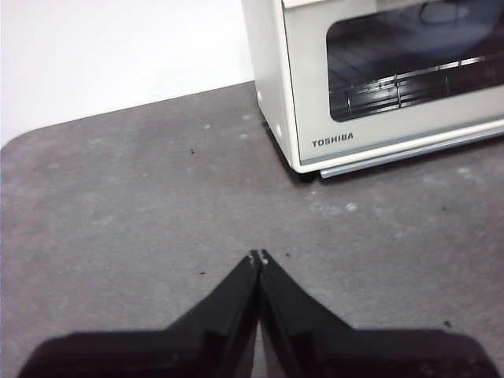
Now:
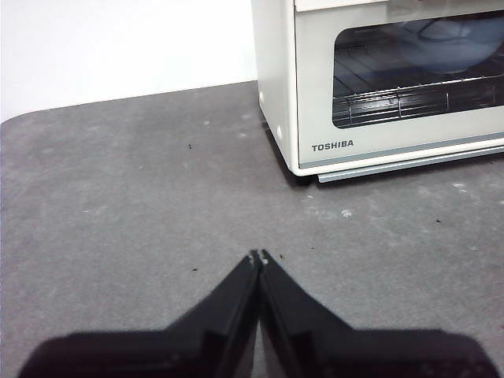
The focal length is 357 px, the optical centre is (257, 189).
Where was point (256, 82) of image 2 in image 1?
[253, 82]
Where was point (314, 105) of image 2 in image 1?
[310, 100]
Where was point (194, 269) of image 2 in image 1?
[202, 273]
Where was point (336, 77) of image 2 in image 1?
[332, 71]
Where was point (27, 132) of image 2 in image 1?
[33, 149]
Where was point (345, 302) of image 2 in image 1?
[353, 297]
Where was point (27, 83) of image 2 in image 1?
[30, 100]
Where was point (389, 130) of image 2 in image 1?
[389, 119]
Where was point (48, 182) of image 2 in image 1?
[55, 196]
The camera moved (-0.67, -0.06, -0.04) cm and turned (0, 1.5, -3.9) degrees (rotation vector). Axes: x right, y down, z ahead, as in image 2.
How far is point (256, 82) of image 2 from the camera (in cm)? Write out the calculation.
In image 1: (253, 82)
Lens distortion: small
Without the rotation = (253, 82) rotated by (0, -1.5, 3.9) degrees = (251, 82)
Shift in x = 251 - 256 = -5 px, too small to triangulate
Depth ≈ 72.5 cm
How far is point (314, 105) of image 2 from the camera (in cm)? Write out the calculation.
In image 1: (310, 100)
Lens distortion: small
Without the rotation = (310, 100) rotated by (0, -1.5, 3.9) degrees = (306, 104)
Shift in x = 306 - 314 = -8 px, too small to triangulate
Depth ≈ 32.3 cm
